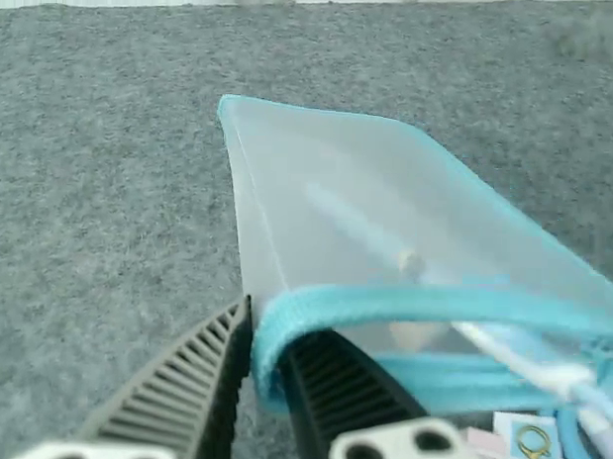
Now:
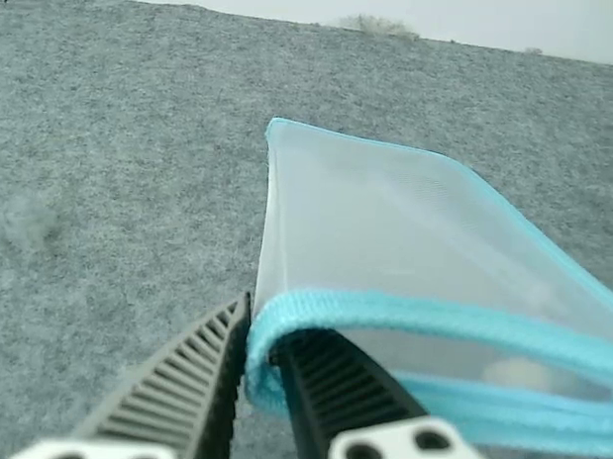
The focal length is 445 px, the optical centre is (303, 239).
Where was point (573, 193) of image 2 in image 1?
[460, 132]
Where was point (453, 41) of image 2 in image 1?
[331, 1]
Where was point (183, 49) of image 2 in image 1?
[47, 52]
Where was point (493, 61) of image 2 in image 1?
[372, 16]
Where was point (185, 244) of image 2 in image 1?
[71, 256]
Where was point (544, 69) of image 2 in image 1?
[422, 16]
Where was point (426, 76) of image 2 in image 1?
[307, 41]
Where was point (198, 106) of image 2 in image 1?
[69, 109]
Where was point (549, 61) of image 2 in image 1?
[426, 8]
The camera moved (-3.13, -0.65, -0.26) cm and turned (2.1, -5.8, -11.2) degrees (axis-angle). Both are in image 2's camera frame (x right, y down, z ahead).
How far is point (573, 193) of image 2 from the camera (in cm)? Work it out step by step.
Match in image 1: (460, 132)
Lens distortion: small
With the camera's turn undone = (460, 132) rotated by (-2.1, 5.8, 11.2) degrees = (528, 183)
Parallax in x = 528 - 573 = -45 px
Pixels from centre = 528 - 303 = 225 px
Depth = (focal length · move right - pixels from centre · move ahead) / parallax = (445 · (-3.13) - 225 · (-0.26)) / (-45) = (-1392.85 - (-58.5)) / (-45) = -1334.35 / (-45) = 29.7 cm
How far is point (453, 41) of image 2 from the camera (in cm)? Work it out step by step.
Match in image 1: (331, 1)
Lens distortion: small
With the camera's turn undone = (331, 1) rotated by (-2.1, 5.8, 11.2) degrees = (420, 32)
Parallax in x = 420 - 453 = -33 px
Pixels from centre = 420 - 303 = 117 px
Depth = (focal length · move right - pixels from centre · move ahead) / parallax = (445 · (-3.13) - 117 · (-0.26)) / (-33) = (-1392.85 - (-30.42)) / (-33) = -1362.43 / (-33) = 41.3 cm
